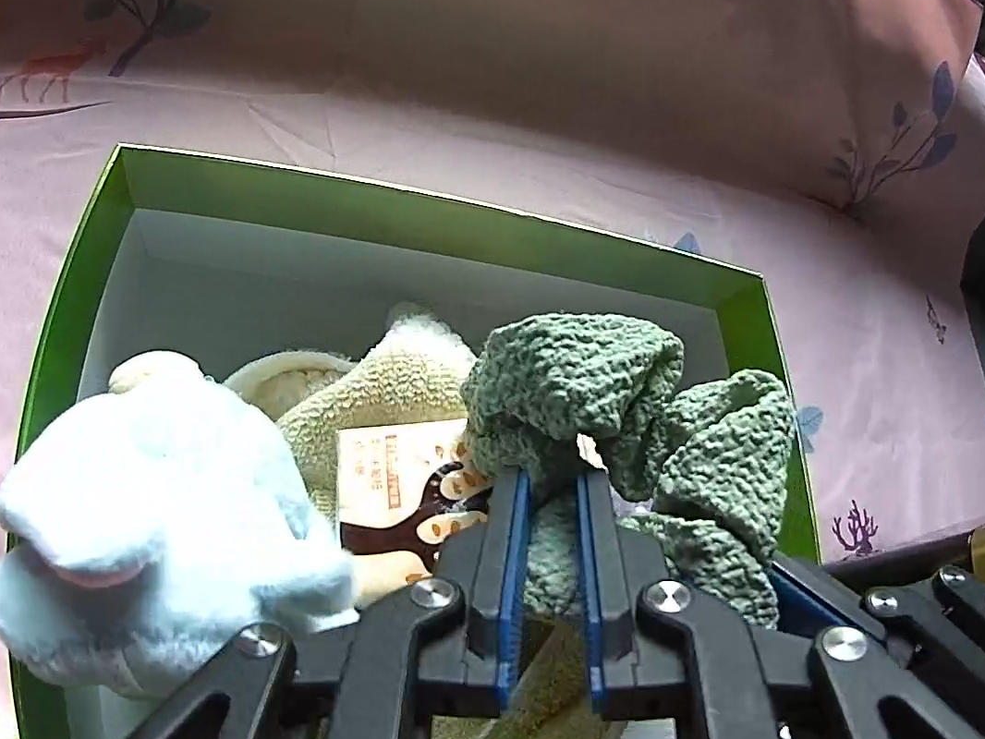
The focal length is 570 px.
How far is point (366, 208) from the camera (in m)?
0.184
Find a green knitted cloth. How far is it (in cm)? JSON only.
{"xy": [553, 378], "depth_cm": 11.2}
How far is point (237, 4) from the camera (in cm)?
25.7
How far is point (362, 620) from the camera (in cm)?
7.1
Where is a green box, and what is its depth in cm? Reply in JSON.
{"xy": [224, 261], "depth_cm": 20.0}
